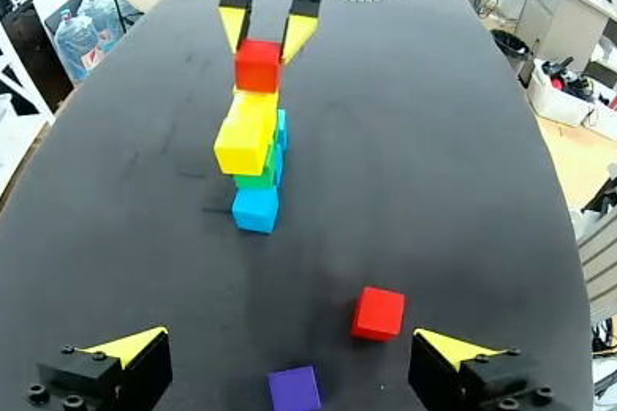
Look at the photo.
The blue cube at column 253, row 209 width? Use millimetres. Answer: 35 mm.
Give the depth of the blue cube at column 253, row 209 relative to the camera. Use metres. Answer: 0.264 m.
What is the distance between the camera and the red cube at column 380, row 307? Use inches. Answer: 8.6 in.
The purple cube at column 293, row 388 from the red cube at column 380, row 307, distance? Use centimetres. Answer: 8.0 cm.
